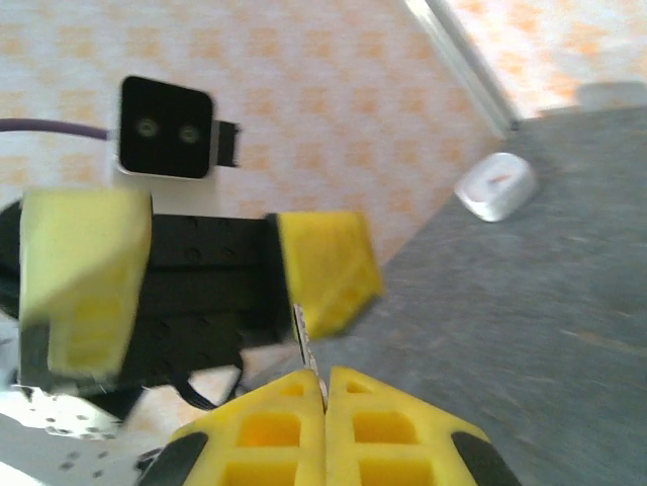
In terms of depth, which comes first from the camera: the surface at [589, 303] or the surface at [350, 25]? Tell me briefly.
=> That's the surface at [589, 303].
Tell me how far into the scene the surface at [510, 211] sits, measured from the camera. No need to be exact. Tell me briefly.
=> Estimated at 0.54m.
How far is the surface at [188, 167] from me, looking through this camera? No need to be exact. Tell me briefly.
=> About 0.18m from the camera.
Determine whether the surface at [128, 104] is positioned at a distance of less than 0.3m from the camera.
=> yep
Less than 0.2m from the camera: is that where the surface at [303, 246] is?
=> yep
